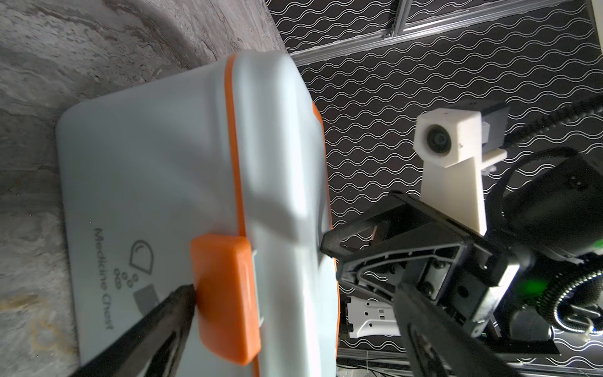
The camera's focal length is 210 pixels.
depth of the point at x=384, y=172 73.0cm.
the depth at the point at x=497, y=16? 69.4cm.
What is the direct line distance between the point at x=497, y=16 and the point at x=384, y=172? 60.1cm.
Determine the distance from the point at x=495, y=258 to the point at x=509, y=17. 96.5cm.
